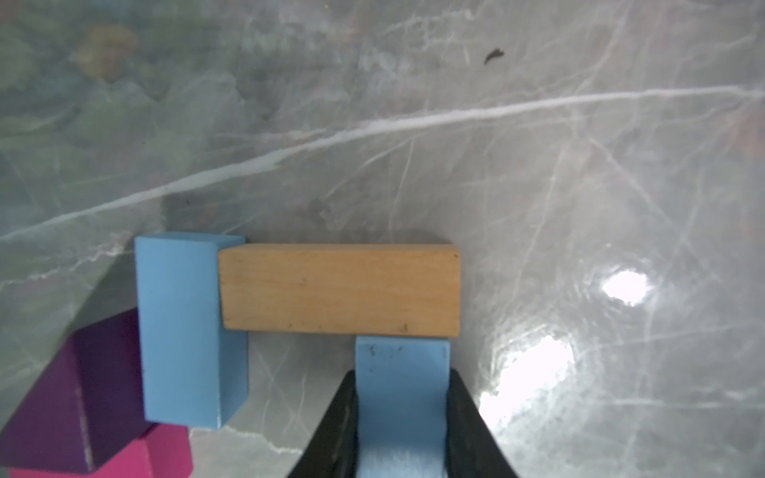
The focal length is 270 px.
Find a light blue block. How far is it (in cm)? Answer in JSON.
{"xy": [401, 355], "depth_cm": 7.5}
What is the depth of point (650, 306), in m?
0.082
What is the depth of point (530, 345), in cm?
8.6
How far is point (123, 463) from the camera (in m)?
0.088
